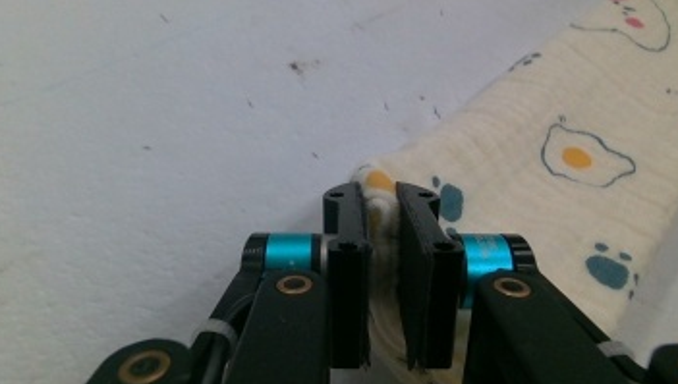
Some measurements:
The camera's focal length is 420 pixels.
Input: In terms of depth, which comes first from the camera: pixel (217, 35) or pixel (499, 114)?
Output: pixel (499, 114)
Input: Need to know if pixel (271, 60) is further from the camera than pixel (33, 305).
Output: yes
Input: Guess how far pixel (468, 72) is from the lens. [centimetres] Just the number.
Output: 18.7
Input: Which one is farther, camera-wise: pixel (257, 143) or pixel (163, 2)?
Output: pixel (163, 2)
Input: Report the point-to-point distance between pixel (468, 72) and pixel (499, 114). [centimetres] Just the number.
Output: 5.1
